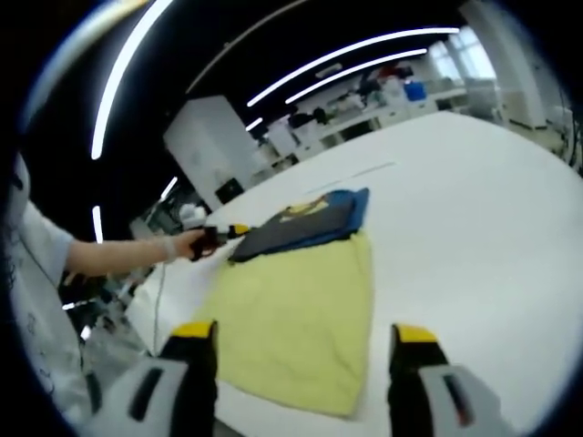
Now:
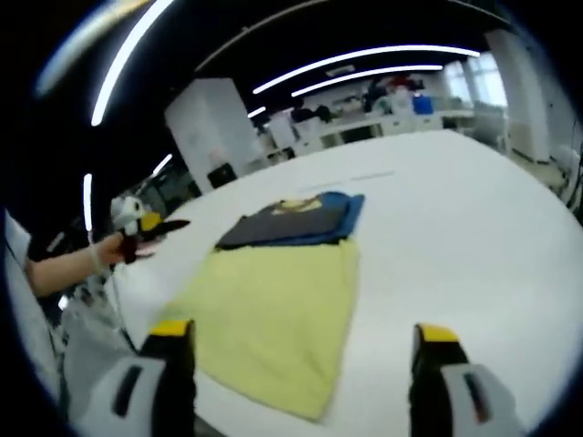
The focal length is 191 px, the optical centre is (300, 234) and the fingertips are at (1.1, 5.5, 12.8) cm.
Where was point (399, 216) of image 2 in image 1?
[406, 203]
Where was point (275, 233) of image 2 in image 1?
[286, 239]
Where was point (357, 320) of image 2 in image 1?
[377, 313]
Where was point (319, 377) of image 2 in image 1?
[347, 373]
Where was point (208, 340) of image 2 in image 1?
[231, 351]
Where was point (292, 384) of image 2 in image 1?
[319, 384]
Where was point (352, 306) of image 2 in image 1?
[371, 300]
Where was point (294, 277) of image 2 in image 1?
[310, 278]
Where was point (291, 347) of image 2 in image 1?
[314, 347]
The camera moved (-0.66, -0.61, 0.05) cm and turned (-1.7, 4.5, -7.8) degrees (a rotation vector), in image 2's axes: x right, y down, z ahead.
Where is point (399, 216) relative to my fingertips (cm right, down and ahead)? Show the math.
In image 1: (406, 203)
Lens distortion: too large to triangulate
Depth: about 29.4 cm
Right of the camera: about 16.8 cm
Down from the camera: about -3.2 cm
Offset = (right, down, depth) - fingertips = (16.8, -3.2, 29.4) - (1.1, 5.5, 12.8) = (15.7, -8.7, 16.6) cm
If I closed now, would that point be between the fingertips? no
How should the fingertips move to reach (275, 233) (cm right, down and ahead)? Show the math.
In image 1: (286, 239)
Lens distortion: small
Corrected for the turn = (286, 239) rotated by (1.7, -4.5, 7.8) degrees = (271, 230)
Shift in x = 271 - 275 = -4 px, too small to triangulate
Depth: about 38.1 cm
Right of the camera = (x - centre x) * depth / focal length = (275 - 300) * 38.1 / 191 = -5.0 cm
Down from the camera = (y - centre y) * depth / focal length = (233 - 234) * 38.1 / 191 = -0.2 cm
Offset = (right, down, depth) - fingertips = (-5.0, -0.2, 38.1) - (1.1, 5.5, 12.8) = (-6.1, -5.7, 25.3) cm
If I closed now, would that point be between the fingertips? no
